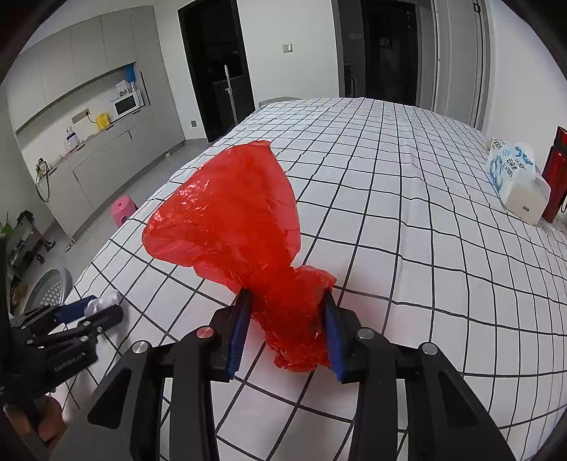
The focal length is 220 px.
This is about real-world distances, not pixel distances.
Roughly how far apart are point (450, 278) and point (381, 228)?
87 millimetres

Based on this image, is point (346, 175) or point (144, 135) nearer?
point (346, 175)

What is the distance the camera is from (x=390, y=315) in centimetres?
14.3

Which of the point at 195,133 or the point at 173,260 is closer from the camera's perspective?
the point at 173,260

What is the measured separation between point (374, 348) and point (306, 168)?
0.897 ft

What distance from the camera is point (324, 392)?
0.375 ft

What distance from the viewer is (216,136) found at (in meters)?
2.644

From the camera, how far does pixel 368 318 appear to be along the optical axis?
145mm

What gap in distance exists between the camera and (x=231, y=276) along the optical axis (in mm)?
106

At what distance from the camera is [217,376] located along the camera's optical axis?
0.062 metres

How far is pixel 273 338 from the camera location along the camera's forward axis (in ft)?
0.352

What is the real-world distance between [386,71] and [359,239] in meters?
3.389

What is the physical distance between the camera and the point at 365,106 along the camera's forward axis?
0.565m

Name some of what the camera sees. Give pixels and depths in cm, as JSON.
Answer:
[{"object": "translucent red bag", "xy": [230, 216], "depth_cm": 9.3}]

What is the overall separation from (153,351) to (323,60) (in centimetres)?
215.9

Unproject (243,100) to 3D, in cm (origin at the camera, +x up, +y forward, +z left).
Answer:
(168.1, 216.6, 49.0)

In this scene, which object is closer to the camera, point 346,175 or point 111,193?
point 346,175

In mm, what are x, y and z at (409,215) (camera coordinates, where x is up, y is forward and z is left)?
(30, 211, -138)
